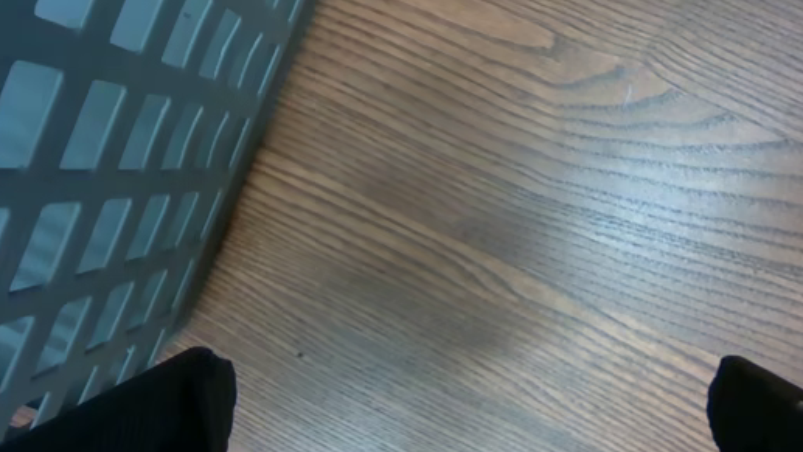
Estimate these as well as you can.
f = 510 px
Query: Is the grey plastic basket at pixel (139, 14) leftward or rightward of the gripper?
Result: Should be left.
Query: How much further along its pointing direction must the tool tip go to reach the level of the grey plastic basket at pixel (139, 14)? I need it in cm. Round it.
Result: 8 cm forward.
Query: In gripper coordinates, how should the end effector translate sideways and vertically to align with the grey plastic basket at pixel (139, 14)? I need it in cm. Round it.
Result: Move the gripper 9 cm left and 6 cm up.
